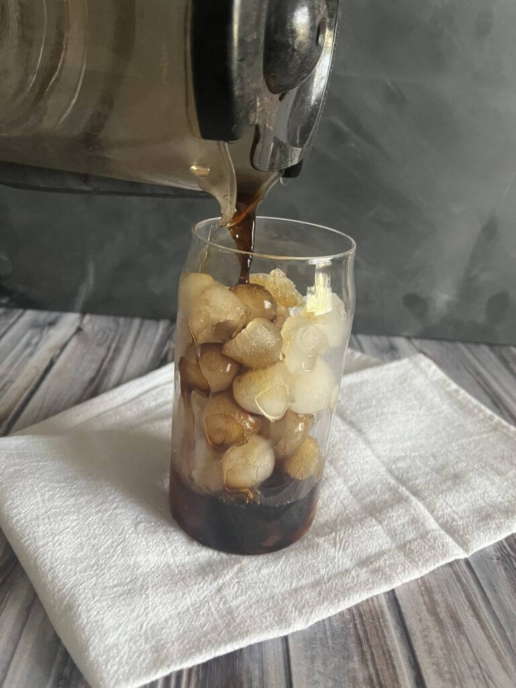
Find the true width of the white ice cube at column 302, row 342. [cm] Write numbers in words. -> Two centimetres
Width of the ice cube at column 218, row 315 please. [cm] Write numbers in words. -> Two centimetres
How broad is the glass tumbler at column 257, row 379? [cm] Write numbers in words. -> Seven centimetres
